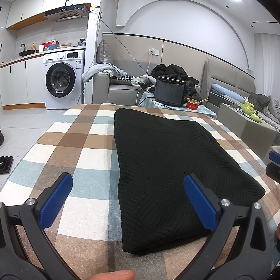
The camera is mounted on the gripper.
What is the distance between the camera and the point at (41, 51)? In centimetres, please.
132
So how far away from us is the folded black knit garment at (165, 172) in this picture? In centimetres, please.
24
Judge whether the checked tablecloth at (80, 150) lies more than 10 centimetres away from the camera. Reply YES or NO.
YES
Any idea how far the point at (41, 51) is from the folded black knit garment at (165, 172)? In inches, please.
95
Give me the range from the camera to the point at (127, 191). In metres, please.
0.19
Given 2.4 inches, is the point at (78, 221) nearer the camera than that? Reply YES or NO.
NO
